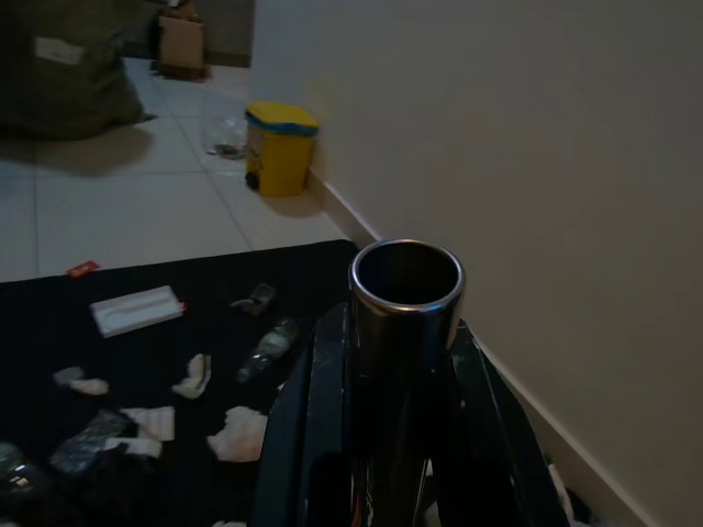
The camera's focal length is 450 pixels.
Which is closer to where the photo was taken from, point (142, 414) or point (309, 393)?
Between point (142, 414) and point (309, 393), the lens is nearest to point (309, 393).
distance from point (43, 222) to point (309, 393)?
Straight-line distance, point (43, 222) to point (309, 393): 46.7 inches.
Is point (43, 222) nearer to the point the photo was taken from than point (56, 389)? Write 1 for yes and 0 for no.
0
